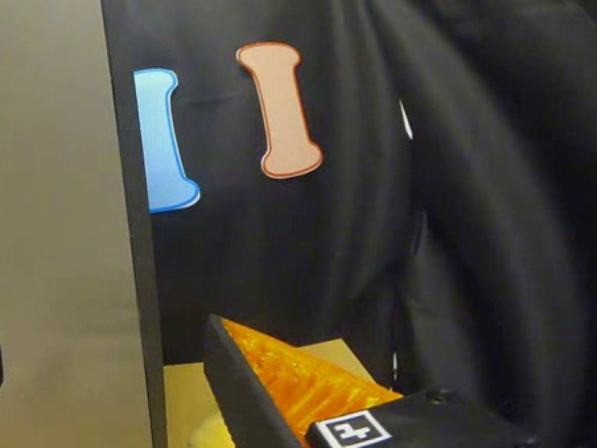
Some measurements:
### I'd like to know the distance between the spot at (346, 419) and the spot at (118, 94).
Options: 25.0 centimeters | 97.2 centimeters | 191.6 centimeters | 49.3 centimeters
25.0 centimeters

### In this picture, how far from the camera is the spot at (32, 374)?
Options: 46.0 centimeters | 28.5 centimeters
28.5 centimeters

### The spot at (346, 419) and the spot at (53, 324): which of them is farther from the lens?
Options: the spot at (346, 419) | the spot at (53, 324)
the spot at (53, 324)

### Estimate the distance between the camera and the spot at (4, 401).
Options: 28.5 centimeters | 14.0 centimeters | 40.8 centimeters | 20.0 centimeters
28.5 centimeters

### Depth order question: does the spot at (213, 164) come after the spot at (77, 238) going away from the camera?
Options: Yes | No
Yes

